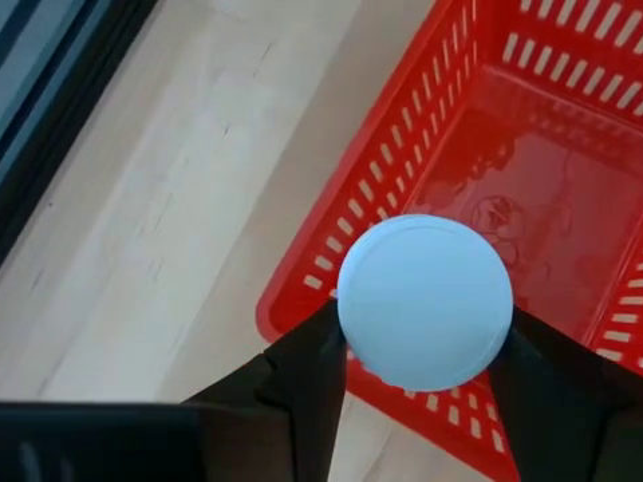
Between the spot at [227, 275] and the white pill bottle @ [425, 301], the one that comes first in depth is the white pill bottle @ [425, 301].
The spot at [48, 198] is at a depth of 21.1 centimetres.
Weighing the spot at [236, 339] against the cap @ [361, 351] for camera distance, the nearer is the cap @ [361, 351].
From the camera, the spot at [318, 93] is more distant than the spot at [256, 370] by 12.6 centimetres.
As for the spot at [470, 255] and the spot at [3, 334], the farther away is the spot at [3, 334].
